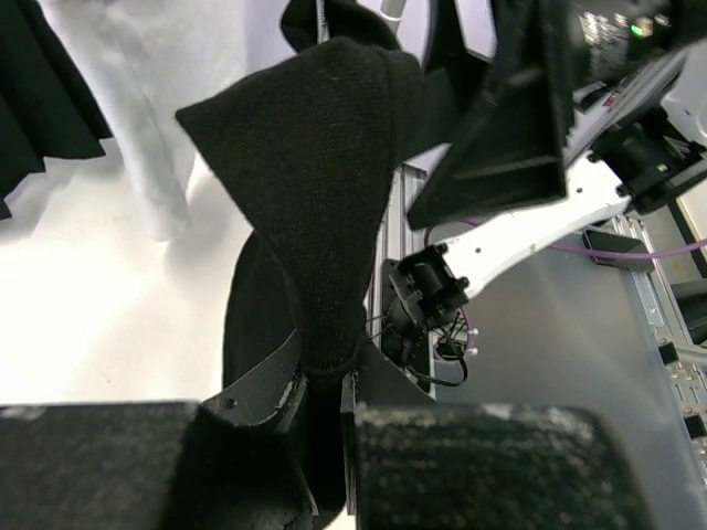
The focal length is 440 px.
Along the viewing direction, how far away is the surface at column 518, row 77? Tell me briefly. Close to 18.7 centimetres.
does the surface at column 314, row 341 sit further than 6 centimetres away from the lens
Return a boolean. true
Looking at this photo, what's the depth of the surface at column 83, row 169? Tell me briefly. About 59.6 centimetres from the camera.
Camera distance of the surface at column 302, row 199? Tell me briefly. 8.0 centimetres, roughly.
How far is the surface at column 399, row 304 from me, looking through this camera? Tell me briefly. Somewhere near 55.8 centimetres.
